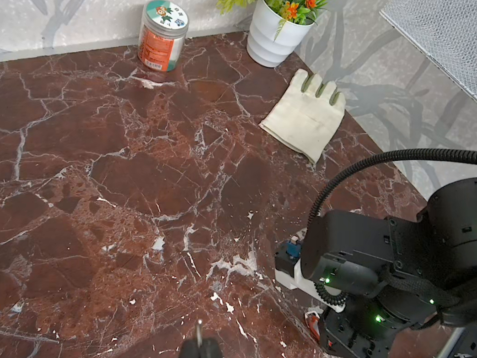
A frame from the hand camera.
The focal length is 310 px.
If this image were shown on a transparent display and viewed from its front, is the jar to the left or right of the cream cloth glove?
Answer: left
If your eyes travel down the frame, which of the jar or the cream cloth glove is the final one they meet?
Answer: the cream cloth glove
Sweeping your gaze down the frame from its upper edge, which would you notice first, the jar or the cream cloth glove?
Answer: the jar
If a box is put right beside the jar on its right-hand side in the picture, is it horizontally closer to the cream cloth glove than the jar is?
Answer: yes
